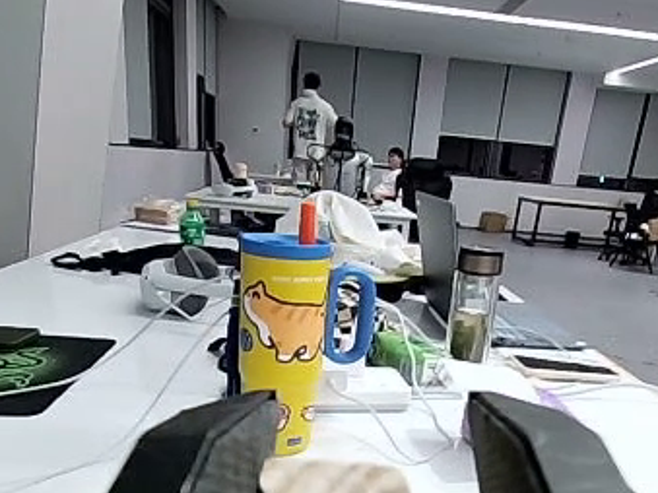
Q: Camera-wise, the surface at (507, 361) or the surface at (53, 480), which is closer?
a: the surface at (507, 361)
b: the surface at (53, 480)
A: b
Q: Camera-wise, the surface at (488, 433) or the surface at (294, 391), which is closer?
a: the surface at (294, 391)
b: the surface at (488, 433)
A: b
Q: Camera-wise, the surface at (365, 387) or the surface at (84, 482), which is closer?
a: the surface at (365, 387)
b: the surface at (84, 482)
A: b
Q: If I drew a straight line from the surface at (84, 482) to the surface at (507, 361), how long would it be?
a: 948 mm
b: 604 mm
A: b
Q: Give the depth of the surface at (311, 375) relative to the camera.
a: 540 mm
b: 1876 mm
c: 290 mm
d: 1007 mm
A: a
